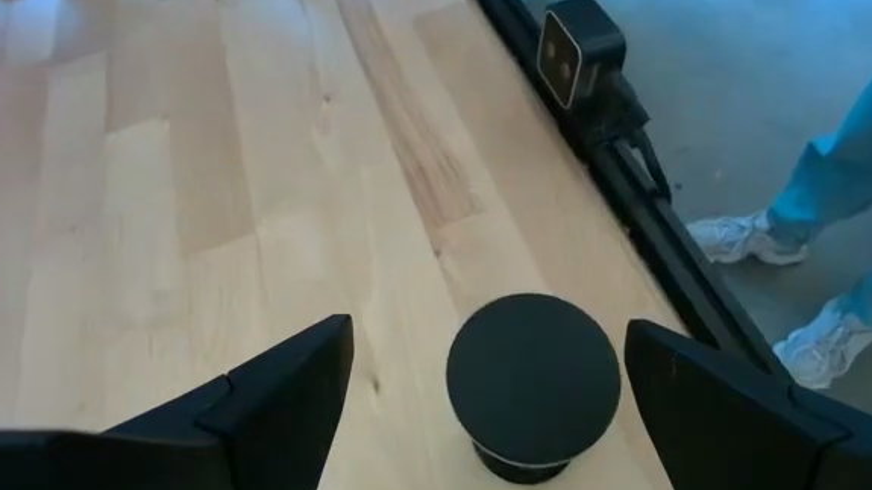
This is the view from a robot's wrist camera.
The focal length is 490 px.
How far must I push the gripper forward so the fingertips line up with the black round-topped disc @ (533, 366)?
Approximately 17 mm.

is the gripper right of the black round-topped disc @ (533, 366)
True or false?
False.

